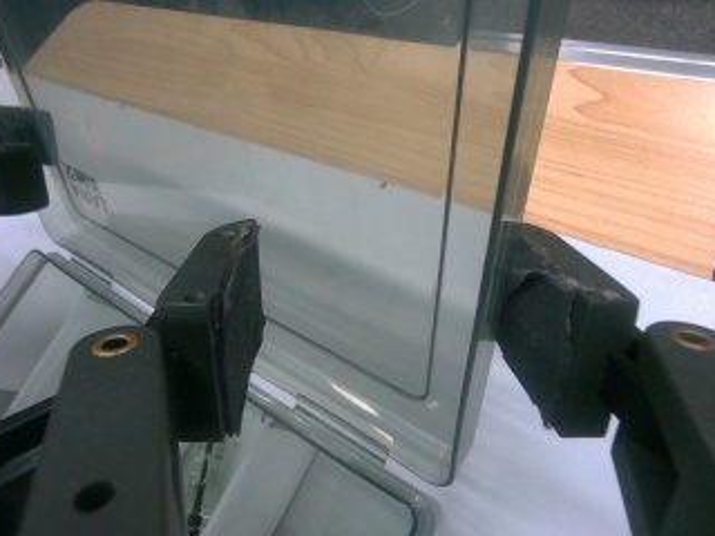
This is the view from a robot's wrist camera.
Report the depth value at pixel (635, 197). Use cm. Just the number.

20.3

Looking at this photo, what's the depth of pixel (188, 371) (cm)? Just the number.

7.4

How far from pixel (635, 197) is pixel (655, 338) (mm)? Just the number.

154

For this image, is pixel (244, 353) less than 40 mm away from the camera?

no

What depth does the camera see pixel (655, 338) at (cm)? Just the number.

7.1

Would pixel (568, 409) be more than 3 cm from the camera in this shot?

yes

